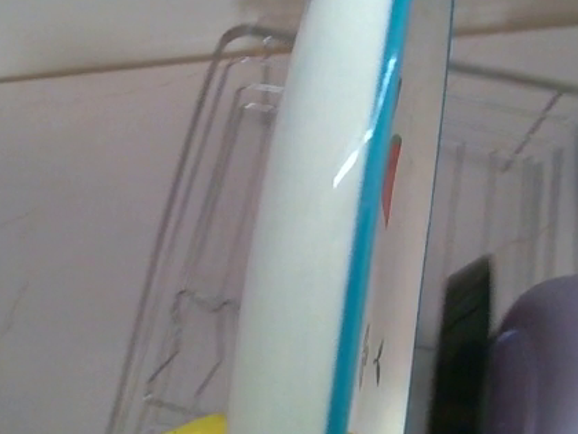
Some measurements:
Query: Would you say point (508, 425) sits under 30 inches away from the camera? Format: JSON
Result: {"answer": true}
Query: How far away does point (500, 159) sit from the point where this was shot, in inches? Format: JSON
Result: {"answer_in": 20.6}
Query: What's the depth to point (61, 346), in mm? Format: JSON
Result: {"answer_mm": 450}
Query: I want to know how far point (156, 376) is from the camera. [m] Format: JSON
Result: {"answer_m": 0.444}
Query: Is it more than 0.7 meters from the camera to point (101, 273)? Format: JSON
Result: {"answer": false}
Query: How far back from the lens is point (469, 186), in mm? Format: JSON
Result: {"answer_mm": 508}
